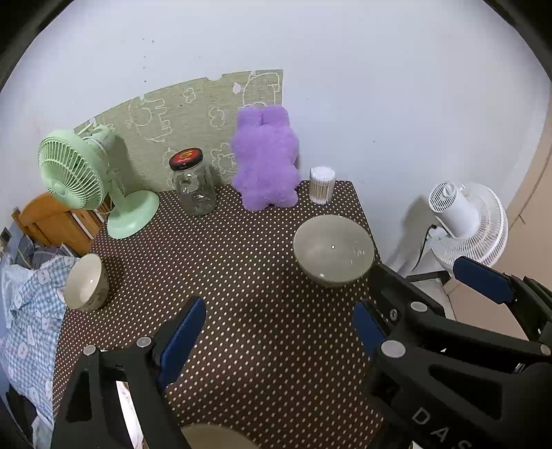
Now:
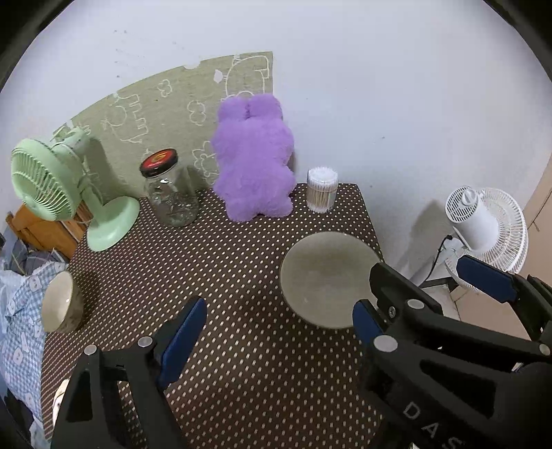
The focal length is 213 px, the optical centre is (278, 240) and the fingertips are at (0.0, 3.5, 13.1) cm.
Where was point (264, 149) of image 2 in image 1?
[275, 150]
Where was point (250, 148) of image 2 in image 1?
[264, 149]
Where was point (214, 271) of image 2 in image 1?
[229, 254]
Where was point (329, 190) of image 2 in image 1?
[328, 185]
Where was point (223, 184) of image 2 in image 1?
[242, 178]
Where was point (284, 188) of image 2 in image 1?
[291, 183]
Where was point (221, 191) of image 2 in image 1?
[239, 185]
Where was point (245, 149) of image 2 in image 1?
[260, 150]
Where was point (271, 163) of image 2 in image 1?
[281, 162]
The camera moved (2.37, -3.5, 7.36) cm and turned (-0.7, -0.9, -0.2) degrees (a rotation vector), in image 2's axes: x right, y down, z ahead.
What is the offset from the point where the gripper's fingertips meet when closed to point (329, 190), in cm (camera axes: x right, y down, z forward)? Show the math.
Match in image 1: (328, 185)
Lens distortion: small
With the camera's turn undone = (328, 185) rotated by (0.7, 0.9, 0.2) degrees = (332, 182)
Disparity in y = 182 − 190 = -8 px, too small to triangulate
Depth ≈ 34.8 cm
Right of the camera ≈ 8.8 cm
Down from the camera ≈ -8.4 cm
Offset = (right, down, depth) − fingertips = (8.8, -8.4, 34.8) − (0.0, 3.5, 13.1) = (8.8, -11.9, 21.7) cm
Between the fingers? no
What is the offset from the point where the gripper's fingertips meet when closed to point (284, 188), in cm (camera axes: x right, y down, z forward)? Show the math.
Match in image 1: (291, 183)
Lens distortion: small
With the camera's turn undone = (291, 183) rotated by (0.7, 0.9, 0.2) degrees = (295, 180)
Disparity in x = 295 − 284 = 11 px
Pixels from centre = 295 − 278 = 17 px
Depth = (focal length × move right − pixels from centre × move ahead) / disparity = (213 × 2.37 − 17 × 7.36) / 11 = (504.81 − 125.12) / 11 = 379.69 / 11 = 34.5 cm
Right of the camera = (x − centre x) × depth / focal length = (284 − 278) × 34.5 / 213 = 1.0 cm
Down from the camera = (y − centre y) × depth / focal length = (188 − 240) × 34.5 / 213 = -8.4 cm
Offset = (right, down, depth) − fingertips = (1.0, -8.4, 34.5) − (0.0, 3.5, 13.1) = (1.0, -11.9, 21.4) cm
Between the fingers? no
